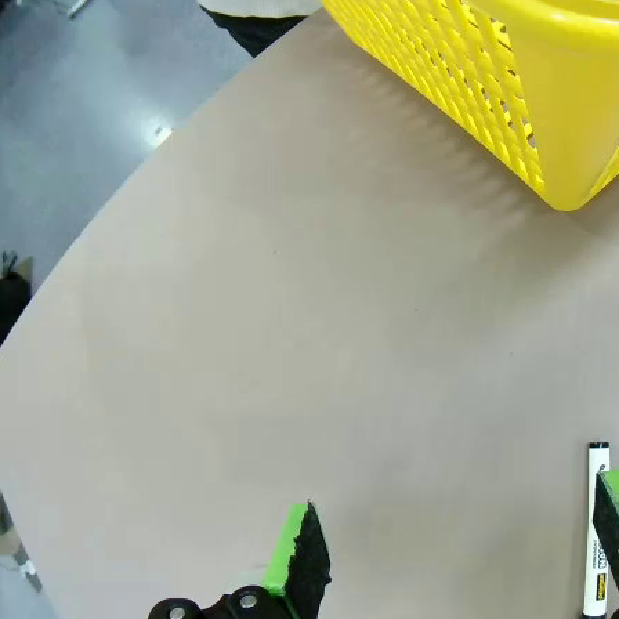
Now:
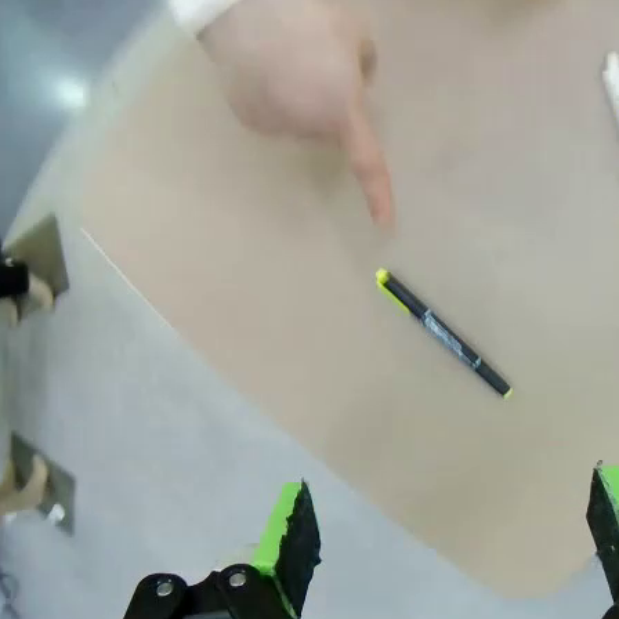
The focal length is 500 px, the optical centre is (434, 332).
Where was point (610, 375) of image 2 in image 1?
out of view
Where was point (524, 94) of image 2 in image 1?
[438, 483]
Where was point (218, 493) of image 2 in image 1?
hidden
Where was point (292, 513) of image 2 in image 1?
on the gripper
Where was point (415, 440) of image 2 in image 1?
out of view
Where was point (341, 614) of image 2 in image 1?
out of view
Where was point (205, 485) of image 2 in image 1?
hidden
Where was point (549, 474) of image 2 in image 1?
out of view
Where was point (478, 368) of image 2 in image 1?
out of view
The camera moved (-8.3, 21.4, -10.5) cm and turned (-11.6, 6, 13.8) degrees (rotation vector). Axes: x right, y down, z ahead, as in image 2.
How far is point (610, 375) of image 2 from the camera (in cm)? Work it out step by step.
Same point in image 1: out of view, so can't triangulate
Depth by eye ~ 36.8 cm
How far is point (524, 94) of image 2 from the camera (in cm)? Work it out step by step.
Same point in image 1: (438, 483)
Lens distortion: too large to triangulate
Depth by eye ~ 36.1 cm
